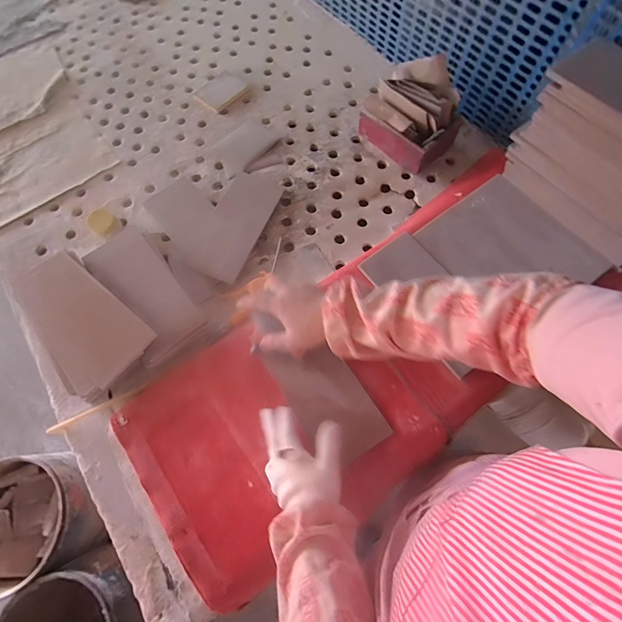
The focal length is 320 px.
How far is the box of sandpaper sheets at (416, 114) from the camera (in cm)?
72.2
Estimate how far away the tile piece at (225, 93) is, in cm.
87.7
